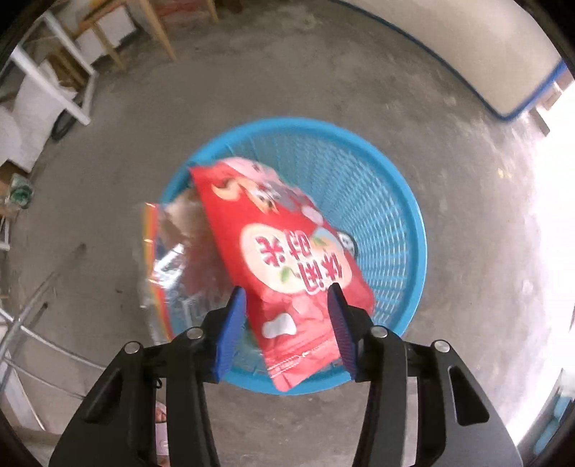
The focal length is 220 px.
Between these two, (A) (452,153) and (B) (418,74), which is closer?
(A) (452,153)

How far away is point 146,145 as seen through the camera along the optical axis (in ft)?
1.544

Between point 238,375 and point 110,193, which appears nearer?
point 238,375

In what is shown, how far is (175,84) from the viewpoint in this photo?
0.512m

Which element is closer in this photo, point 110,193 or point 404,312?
point 404,312

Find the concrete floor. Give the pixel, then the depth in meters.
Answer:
(467, 287), 0.349 meters

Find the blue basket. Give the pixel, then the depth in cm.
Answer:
[403, 201], 18.0 cm

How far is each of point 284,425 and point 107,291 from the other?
511 millimetres

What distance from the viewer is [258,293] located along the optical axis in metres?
0.120

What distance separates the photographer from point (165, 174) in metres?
0.445

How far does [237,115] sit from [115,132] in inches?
17.64

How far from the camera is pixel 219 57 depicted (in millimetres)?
522

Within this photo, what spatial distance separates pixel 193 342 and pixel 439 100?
75.7 cm

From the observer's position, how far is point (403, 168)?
15.97 inches

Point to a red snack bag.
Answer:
[284, 259]

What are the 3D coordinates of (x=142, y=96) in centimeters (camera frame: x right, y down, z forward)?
(-48.3, -48.2, 52.2)

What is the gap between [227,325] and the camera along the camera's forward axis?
3.20 inches

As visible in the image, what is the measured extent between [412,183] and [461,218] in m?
0.147

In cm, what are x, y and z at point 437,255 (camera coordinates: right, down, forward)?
(30.7, 3.7, 36.9)

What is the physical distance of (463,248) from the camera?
1.198 feet
